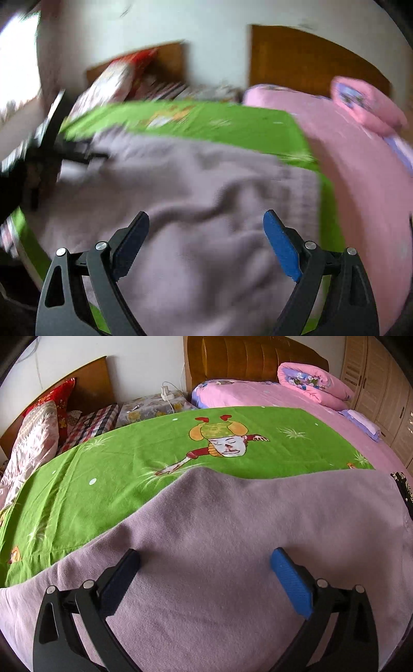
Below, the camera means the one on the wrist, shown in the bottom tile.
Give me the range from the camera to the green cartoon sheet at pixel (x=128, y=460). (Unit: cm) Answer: 19.1 cm
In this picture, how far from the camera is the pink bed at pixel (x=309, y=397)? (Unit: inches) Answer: 30.6 in
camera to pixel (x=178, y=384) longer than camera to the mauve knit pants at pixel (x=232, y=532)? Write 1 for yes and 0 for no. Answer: 1
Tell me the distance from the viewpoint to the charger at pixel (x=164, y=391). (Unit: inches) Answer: 35.2 in
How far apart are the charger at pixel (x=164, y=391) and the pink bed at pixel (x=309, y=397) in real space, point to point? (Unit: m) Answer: 1.060 m
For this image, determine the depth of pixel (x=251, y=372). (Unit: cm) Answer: 92.9 cm
